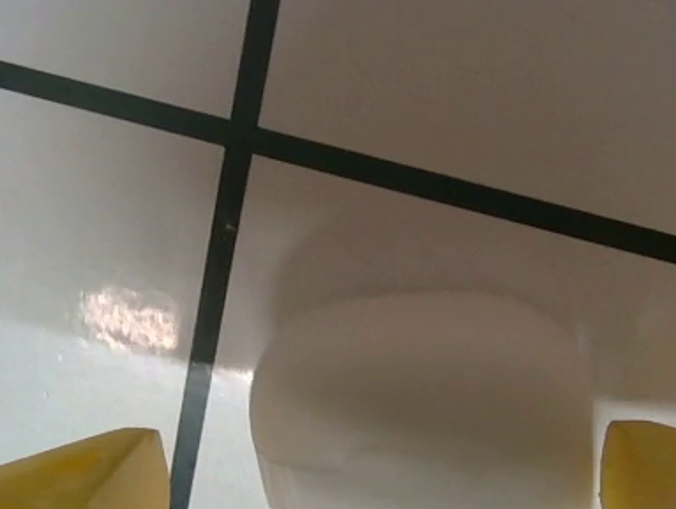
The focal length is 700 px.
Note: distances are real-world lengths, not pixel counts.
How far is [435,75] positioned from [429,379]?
42mm

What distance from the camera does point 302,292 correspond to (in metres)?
0.10

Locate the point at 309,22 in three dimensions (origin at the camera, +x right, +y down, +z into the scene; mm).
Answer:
(-4, -30, 89)

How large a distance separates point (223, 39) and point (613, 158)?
5.4 centimetres

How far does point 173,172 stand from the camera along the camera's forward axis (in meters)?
0.10

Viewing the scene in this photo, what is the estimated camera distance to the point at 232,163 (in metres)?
0.10

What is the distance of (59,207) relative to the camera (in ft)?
0.34

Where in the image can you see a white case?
(420, 451)

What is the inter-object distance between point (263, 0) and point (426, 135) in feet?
0.09

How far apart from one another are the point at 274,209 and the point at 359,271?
0.01 metres

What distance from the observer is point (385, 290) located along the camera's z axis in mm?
102

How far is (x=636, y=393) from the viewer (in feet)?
0.33

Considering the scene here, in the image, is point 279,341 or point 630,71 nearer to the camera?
point 630,71

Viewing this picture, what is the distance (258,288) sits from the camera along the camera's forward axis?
10.5cm

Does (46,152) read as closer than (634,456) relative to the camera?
No

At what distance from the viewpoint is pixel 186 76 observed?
9.4 centimetres

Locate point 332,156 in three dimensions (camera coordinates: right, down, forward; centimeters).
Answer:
(-0.1, -1.4, 9.5)
